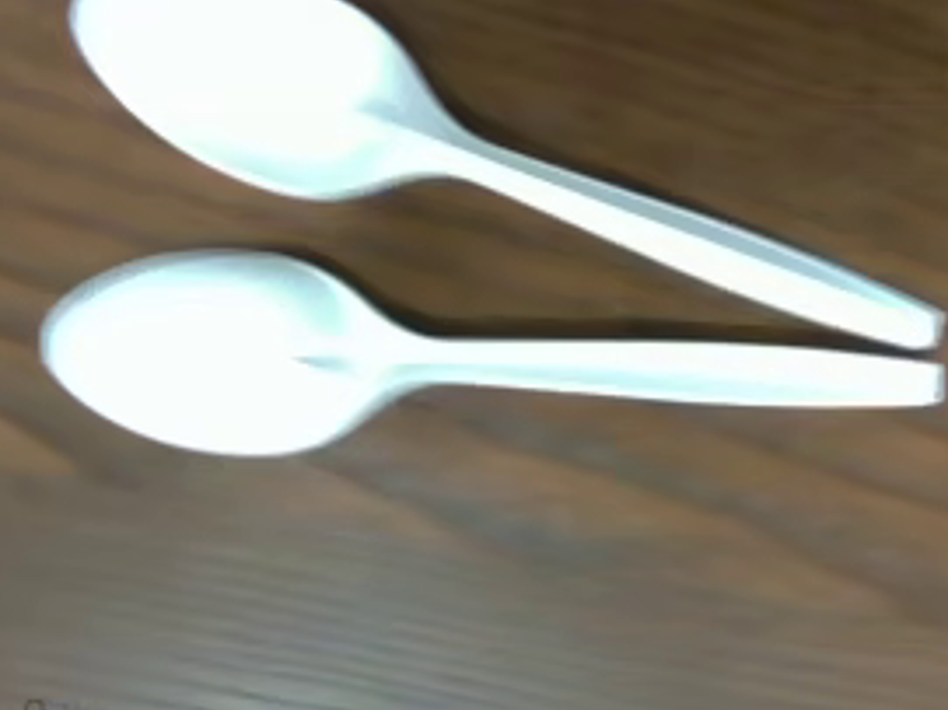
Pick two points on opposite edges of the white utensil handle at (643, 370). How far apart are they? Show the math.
Real size: about 10.6 cm
Edges: (414, 363), (942, 381)
Size in pixels = sqrt((942 - 414)^2 + (381 - 363)^2) = 528 px
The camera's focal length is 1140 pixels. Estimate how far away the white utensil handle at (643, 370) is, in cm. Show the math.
Distance = focal length * real size / size in pixels = 1140 * 10.6 / 528 = 22.9 cm
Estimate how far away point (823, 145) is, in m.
0.229
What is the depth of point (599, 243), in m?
0.224
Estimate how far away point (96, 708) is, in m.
0.215
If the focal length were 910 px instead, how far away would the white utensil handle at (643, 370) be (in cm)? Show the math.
Distance = focal length * real size / size in pixels = 910 * 10.6 / 528 = 18.3 cm
